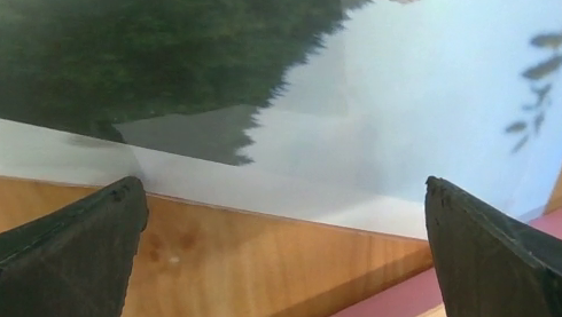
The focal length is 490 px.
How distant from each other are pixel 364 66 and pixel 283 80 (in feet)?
0.10

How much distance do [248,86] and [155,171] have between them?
1.53 inches

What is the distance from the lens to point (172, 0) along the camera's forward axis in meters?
0.14

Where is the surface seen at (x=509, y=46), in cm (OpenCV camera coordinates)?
(9.6, -4.7, 20.0)

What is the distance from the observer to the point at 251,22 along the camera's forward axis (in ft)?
0.49

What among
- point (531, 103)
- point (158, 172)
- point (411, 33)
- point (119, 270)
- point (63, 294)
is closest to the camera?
point (63, 294)

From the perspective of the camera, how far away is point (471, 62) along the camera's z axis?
19.3 centimetres

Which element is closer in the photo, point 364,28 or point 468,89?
point 364,28

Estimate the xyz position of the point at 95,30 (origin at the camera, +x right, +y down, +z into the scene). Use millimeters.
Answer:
(-50, -35, 134)

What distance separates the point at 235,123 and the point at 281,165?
2.3 cm

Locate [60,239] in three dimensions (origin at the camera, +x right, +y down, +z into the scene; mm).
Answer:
(-44, 16, 101)

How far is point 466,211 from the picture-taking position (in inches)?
4.41

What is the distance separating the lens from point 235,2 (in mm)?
147

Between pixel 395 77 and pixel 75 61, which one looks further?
pixel 395 77

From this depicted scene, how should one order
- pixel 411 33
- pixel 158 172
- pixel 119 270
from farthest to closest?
pixel 411 33 → pixel 158 172 → pixel 119 270

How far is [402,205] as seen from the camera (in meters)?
0.20

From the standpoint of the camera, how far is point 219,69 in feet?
0.49

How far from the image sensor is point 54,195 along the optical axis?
144mm

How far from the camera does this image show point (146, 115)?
14.6 centimetres

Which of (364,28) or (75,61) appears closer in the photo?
(75,61)

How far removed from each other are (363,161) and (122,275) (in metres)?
0.09

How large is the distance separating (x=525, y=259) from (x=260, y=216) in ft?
0.34

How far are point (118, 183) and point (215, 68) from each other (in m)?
0.04
